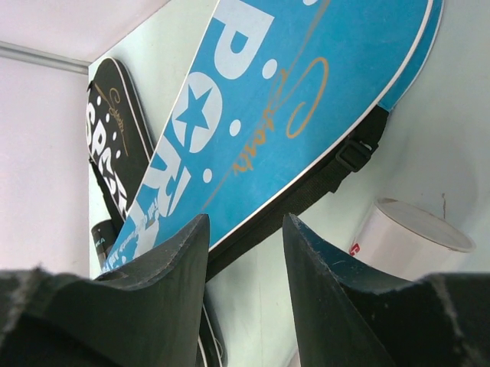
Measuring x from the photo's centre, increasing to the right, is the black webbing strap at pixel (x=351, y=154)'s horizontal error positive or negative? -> positive
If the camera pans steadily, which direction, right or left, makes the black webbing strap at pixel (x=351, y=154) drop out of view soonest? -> left
